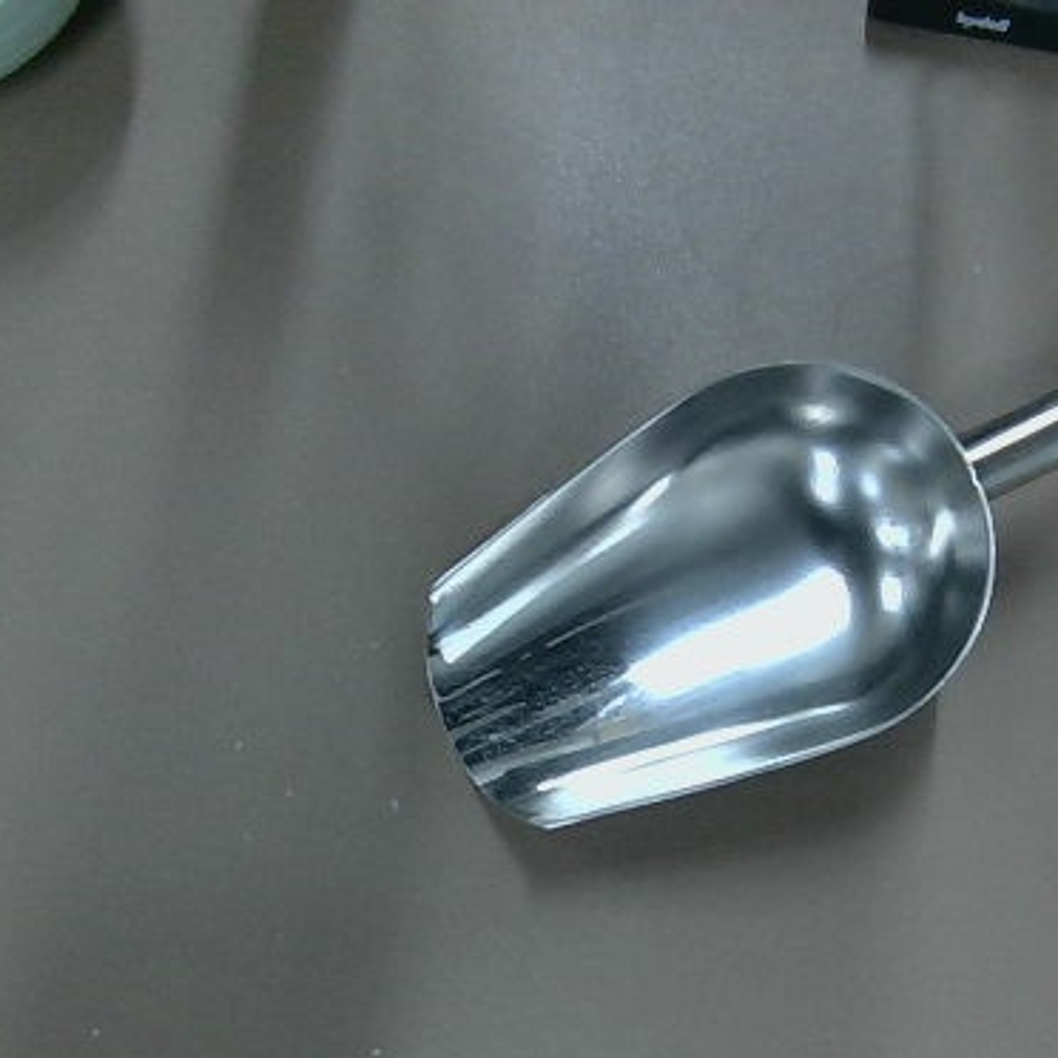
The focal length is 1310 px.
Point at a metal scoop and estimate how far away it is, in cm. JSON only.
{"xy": [720, 610], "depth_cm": 34.4}
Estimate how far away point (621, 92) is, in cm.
38.5
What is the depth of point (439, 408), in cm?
36.6
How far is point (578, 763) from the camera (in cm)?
34.1
